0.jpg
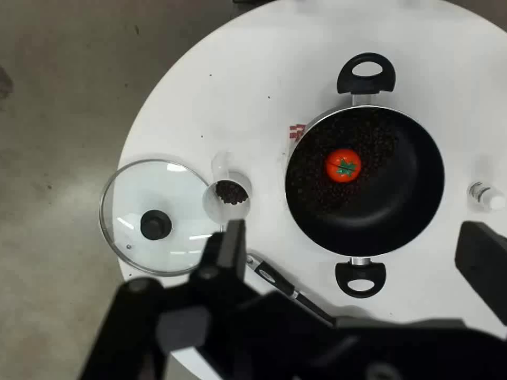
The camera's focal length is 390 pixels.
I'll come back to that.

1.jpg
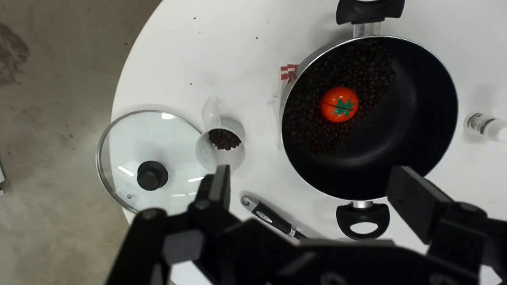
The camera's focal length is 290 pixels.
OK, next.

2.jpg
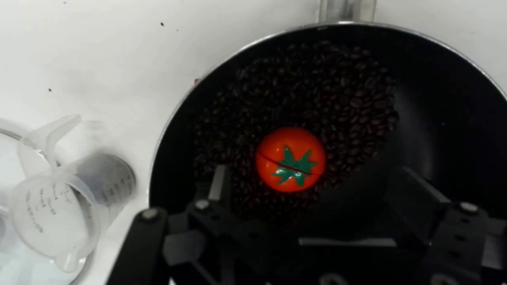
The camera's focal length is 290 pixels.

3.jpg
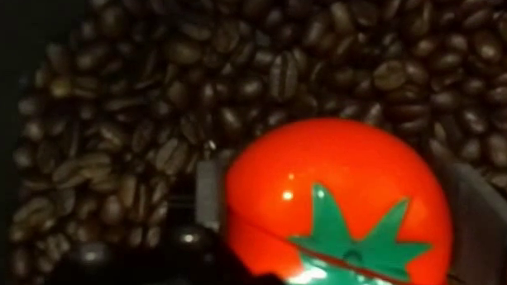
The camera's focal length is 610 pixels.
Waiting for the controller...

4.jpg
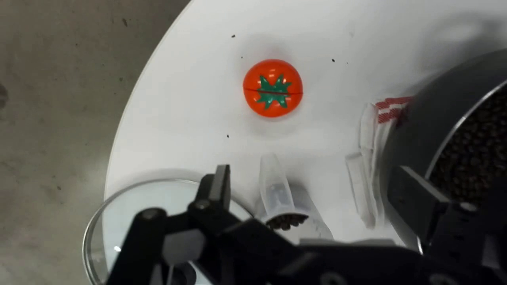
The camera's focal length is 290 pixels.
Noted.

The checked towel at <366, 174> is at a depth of 33.8 centimetres.
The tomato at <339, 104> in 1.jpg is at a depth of 49.5 centimetres.
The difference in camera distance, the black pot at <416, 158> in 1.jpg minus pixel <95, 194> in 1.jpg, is -107.6 centimetres.
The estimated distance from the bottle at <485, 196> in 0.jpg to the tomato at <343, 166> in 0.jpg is 23.5 centimetres.
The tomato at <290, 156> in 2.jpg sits 24.9 centimetres from the camera.
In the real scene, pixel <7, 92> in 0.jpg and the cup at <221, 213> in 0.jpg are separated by 128.1 centimetres, point to point.
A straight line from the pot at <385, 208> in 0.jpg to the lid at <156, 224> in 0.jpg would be 41.7 centimetres long.
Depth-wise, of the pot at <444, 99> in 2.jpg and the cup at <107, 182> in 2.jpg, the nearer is the pot.
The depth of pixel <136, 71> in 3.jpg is 17.6 centimetres.
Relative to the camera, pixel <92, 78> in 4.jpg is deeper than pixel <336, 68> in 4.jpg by 77.1 centimetres.
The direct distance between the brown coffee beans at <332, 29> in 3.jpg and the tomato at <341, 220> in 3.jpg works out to 5.8 centimetres.
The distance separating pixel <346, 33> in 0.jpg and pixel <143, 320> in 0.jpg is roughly 63.4 centimetres.
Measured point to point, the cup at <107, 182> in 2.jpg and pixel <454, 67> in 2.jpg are 29.1 centimetres apart.
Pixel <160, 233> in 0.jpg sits 72.5 centimetres from the camera.
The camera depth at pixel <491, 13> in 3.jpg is 16.9 centimetres.
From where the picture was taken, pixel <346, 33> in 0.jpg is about 63.1 centimetres away.
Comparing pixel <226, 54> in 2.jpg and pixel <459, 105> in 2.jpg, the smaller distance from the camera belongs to pixel <459, 105> in 2.jpg.
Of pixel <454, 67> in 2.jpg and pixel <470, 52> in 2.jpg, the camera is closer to pixel <454, 67> in 2.jpg.
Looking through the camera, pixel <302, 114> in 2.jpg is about 27.2 centimetres away.
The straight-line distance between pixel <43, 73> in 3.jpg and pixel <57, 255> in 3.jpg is 5.6 centimetres.
